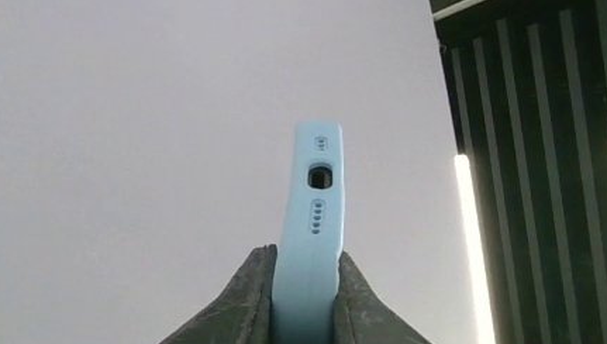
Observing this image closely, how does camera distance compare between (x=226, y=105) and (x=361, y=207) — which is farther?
(x=361, y=207)

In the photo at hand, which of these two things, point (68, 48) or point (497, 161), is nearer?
point (68, 48)

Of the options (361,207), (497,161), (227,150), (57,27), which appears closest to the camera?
(57,27)

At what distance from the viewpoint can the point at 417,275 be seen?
899 mm

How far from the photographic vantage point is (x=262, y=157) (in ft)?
2.677

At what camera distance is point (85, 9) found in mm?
739

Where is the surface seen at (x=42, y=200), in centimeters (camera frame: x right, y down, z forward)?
(-30.5, 3.4, 71.2)

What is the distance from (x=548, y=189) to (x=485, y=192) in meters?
0.366

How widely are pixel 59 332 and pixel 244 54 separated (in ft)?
1.365

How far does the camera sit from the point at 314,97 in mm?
848

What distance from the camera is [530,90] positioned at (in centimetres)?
234.7

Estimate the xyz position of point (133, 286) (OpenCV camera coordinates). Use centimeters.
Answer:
(-21.0, 14.2, 74.7)

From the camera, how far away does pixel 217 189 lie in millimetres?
791

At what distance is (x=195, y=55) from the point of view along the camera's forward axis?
0.788m

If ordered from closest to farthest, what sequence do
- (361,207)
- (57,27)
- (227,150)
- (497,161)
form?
(57,27) < (227,150) < (361,207) < (497,161)

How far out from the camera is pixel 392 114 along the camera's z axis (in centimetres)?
89.4

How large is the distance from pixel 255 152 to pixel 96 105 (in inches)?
8.22

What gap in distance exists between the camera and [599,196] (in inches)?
82.96

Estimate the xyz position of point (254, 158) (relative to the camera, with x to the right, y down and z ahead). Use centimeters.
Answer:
(-6.5, -1.8, 81.1)

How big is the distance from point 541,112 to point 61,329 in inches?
79.71

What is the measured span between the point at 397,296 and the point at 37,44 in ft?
1.921

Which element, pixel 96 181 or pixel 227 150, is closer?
pixel 96 181

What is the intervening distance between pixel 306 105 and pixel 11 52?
0.371m
